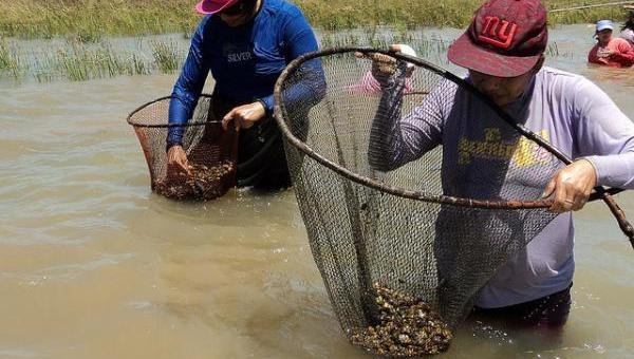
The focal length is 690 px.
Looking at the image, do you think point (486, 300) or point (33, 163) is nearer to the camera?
point (486, 300)

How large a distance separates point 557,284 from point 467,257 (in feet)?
1.37

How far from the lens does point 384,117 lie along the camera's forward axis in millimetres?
2547

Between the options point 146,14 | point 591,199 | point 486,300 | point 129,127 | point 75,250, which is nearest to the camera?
point 591,199

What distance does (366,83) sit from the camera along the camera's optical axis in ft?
9.23

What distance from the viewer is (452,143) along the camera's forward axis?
7.82ft

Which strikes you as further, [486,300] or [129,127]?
[129,127]

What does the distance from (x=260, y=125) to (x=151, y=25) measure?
13770mm

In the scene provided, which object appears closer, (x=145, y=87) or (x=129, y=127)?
(x=129, y=127)

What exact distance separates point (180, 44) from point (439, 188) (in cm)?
1281

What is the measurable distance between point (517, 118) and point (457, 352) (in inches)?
37.8

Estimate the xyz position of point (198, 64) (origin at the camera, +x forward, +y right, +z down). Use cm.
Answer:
(427, -74, -71)

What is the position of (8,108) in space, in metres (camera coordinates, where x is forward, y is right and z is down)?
(7.32, -3.29, -0.76)

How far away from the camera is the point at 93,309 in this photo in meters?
3.01

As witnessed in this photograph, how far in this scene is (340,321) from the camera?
8.32 feet

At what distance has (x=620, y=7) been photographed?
72.8 feet

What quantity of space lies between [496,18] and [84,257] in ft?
8.10

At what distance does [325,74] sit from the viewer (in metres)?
2.90

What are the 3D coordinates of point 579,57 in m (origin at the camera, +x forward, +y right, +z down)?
(13.29, 5.09, -2.37)

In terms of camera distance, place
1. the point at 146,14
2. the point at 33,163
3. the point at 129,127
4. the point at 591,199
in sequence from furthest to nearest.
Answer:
the point at 146,14 → the point at 129,127 → the point at 33,163 → the point at 591,199

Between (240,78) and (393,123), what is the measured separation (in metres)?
1.95

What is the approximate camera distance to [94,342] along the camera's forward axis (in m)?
2.75

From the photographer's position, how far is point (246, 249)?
12.4 ft
